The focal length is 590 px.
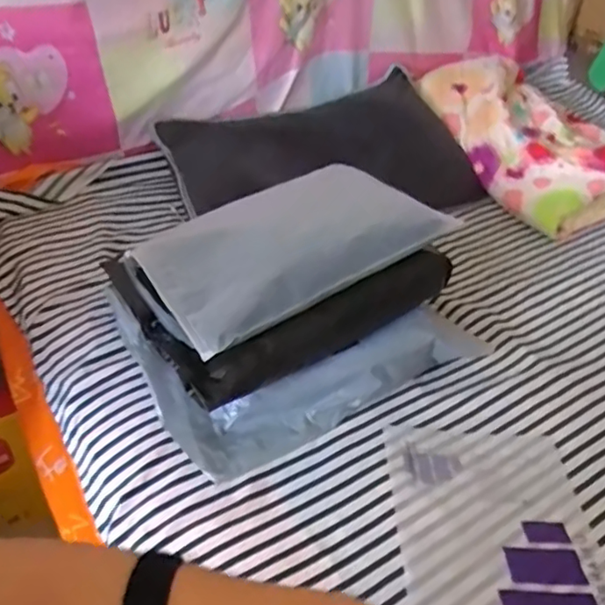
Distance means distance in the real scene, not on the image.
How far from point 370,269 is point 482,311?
309 mm

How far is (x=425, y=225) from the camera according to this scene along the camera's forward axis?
0.783 meters

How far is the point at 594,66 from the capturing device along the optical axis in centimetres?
150.9

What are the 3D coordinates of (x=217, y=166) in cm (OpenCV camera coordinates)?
(-16.2, -26.2, 113.7)

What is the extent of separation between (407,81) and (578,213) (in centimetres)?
50.2

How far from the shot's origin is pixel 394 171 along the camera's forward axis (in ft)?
4.001

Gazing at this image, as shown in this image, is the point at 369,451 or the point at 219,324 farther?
the point at 369,451

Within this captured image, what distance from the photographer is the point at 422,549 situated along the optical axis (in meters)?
0.645

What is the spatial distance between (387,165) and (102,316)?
0.660 meters

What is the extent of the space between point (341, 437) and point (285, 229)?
280mm

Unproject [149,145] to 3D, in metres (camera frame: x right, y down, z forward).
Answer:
(-0.298, -0.304, 1.153)

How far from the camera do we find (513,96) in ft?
4.413

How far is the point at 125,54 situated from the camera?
1037mm

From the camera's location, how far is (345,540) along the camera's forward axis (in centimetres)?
65.5

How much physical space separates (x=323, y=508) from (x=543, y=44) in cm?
142.4

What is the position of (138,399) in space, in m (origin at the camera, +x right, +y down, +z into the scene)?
(-0.211, 0.125, 0.767)

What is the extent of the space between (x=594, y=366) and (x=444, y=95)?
739 millimetres

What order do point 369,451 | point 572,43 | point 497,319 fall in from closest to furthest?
point 369,451 → point 497,319 → point 572,43

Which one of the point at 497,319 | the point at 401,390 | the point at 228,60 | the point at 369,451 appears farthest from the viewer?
the point at 228,60

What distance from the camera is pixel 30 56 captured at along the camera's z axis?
0.985m

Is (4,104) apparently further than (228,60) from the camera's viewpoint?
No

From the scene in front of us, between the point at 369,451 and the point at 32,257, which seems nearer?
the point at 369,451

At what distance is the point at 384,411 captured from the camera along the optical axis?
803mm
